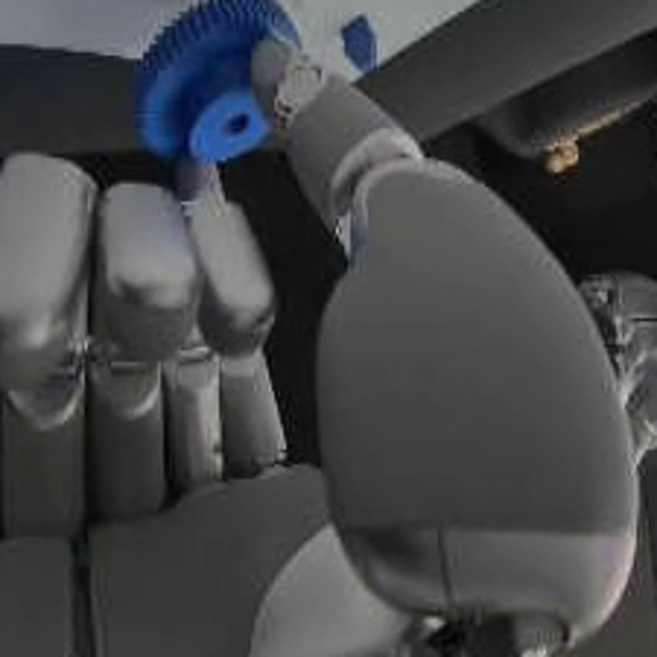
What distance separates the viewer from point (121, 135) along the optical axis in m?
0.22

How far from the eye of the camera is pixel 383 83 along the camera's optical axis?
32.2 centimetres

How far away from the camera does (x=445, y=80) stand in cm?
37.5

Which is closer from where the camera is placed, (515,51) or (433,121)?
(515,51)

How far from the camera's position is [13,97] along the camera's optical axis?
13.7cm

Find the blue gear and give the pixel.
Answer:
(214, 77)

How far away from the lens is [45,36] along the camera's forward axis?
4.30 inches

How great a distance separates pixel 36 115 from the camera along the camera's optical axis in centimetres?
15.8

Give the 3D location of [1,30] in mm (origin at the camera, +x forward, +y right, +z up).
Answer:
(94, -120, 83)

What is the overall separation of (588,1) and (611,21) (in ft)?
0.39

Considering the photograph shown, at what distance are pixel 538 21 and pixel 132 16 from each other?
13.86 inches

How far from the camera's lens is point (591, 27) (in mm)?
345

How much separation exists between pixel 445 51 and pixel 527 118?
3.592 ft

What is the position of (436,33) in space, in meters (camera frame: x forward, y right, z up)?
(0.261, 0.087, 0.176)

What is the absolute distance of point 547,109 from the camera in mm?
1112

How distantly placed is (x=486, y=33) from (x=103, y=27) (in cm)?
30.6
